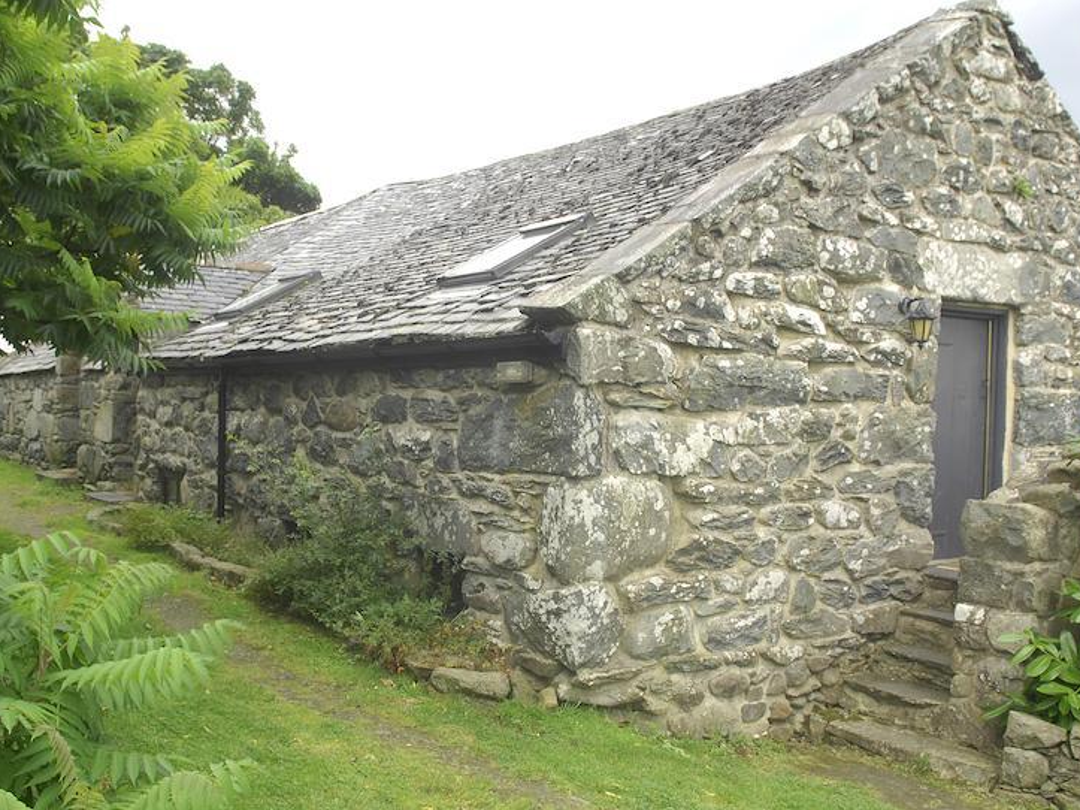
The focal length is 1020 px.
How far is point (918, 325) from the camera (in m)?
7.89
